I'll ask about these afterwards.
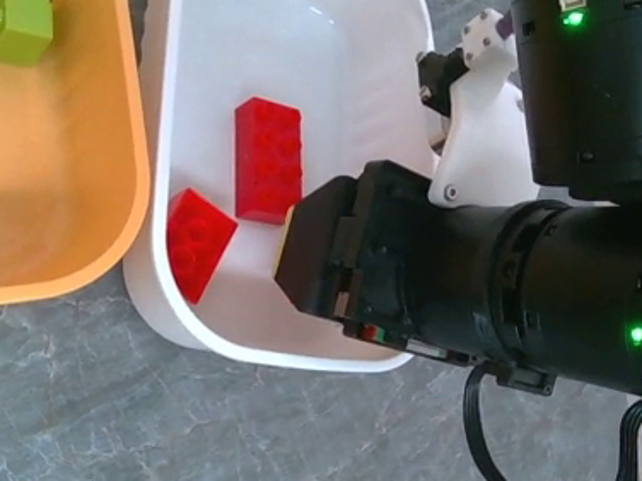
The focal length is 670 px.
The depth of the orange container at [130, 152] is 26.7 centimetres.
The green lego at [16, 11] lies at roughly 28.1 centimetres from the camera.
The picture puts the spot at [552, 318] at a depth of 19.2 centimetres.
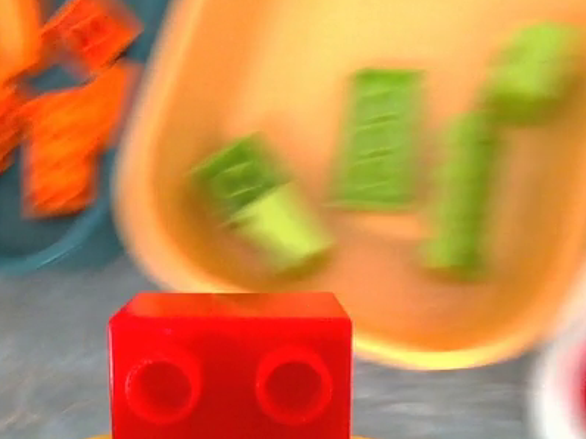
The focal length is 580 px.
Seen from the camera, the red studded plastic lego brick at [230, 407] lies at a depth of 6.8 centimetres.
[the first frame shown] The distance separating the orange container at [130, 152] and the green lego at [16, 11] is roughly 8.0 centimetres.
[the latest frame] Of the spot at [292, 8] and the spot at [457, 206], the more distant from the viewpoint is the spot at [292, 8].
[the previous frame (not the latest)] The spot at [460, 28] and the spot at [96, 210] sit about 35.6 centimetres from each other.
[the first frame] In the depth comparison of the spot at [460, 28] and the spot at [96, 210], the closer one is the spot at [96, 210].
